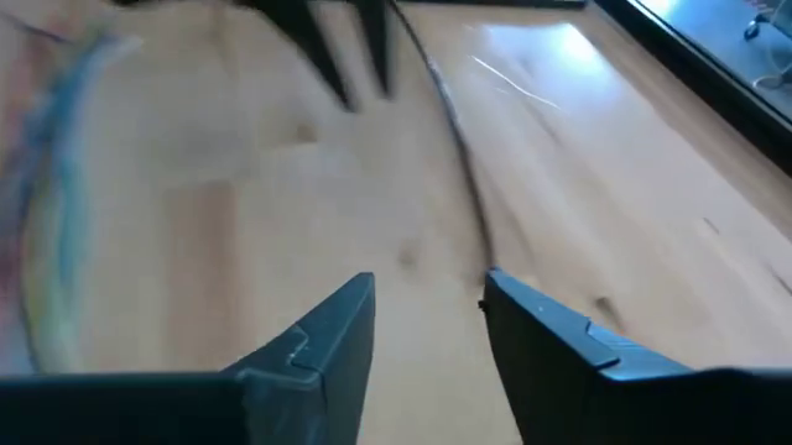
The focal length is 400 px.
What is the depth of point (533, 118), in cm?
28.6
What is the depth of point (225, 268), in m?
0.18
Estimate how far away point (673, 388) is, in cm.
4.4
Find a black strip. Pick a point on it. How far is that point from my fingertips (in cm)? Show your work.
Where the fingertips would meet: at (437, 292), depth ≈ 10.9 cm
Black strip: at (738, 104), depth ≈ 31.9 cm
Ahead = object depth − fingertip depth = 31.9 − 10.9 = 21.0 cm
Right of the fingertips ≈ 26.2 cm
Down from the fingertips ≈ -11.5 cm
Straight-line distance = √(ahead² + right² + down²) = √(21.0² + 26.2² + (-11.5)²) = 35.5 cm
